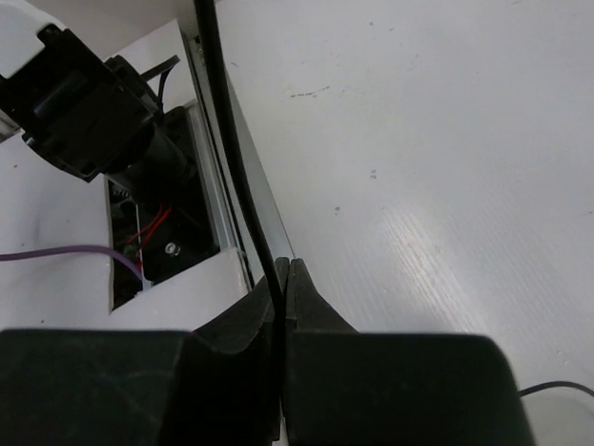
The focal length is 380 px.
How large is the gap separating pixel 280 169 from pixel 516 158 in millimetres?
186

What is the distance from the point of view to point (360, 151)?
312mm

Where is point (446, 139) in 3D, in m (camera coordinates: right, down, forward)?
(0.117, -0.065, 0.287)

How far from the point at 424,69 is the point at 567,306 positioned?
0.735ft

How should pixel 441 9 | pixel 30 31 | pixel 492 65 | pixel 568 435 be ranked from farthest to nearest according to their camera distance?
pixel 441 9, pixel 492 65, pixel 30 31, pixel 568 435

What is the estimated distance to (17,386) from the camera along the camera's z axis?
0.102 feet

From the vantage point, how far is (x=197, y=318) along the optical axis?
0.945ft

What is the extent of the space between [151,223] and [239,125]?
0.132 metres

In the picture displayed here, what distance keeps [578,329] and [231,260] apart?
23.1 centimetres

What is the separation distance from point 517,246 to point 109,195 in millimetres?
383

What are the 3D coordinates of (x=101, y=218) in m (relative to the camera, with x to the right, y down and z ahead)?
(-0.202, -0.005, 0.388)

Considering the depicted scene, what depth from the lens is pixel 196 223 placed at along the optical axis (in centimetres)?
33.1

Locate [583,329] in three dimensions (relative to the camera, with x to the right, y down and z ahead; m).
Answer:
(0.157, 0.058, 0.201)

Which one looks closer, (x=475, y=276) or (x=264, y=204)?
(x=475, y=276)

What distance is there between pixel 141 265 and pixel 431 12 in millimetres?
365

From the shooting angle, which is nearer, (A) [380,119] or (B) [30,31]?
(B) [30,31]

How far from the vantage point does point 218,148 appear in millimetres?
381

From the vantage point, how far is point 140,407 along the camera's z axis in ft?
0.098

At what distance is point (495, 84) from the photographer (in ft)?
0.968

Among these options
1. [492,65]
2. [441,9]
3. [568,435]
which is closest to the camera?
[568,435]

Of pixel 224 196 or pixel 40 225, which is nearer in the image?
pixel 224 196

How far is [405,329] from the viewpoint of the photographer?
235mm

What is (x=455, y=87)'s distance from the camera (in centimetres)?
30.8
